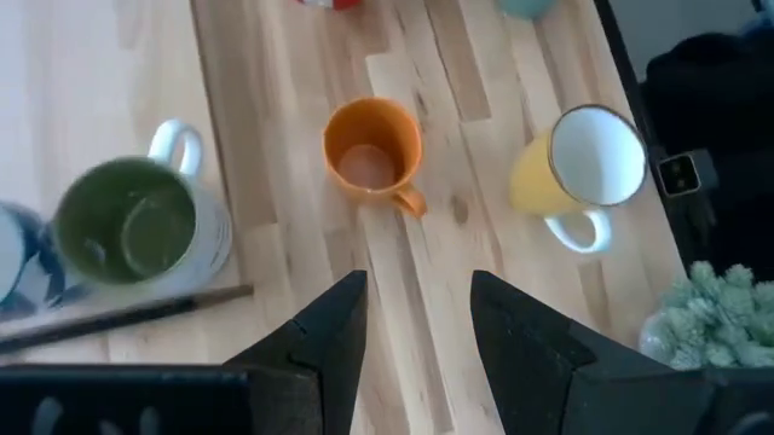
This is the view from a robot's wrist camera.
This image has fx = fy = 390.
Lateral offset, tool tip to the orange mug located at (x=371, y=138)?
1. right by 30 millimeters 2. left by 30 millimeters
2. left by 30 millimeters
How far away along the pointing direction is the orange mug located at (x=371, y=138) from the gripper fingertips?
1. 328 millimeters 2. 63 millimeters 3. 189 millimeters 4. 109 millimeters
1. 328 millimeters
